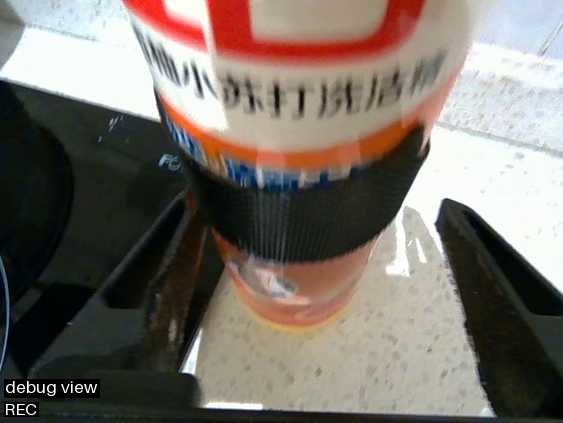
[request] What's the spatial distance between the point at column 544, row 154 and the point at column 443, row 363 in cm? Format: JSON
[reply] {"value_cm": 13.5}
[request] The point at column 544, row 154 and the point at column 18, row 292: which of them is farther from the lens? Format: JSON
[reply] {"value": "point at column 544, row 154"}
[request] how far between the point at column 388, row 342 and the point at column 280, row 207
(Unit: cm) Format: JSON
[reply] {"value_cm": 11.2}
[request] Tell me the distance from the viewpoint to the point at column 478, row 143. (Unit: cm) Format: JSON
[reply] {"value_cm": 21.6}
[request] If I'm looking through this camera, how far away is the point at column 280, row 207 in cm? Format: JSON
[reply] {"value_cm": 8.3}
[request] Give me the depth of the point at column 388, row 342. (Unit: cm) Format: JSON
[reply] {"value_cm": 16.6}
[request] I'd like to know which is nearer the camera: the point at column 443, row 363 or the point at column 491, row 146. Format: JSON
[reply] {"value": "point at column 443, row 363"}
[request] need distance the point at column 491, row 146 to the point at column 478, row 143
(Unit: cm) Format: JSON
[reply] {"value_cm": 0.8}
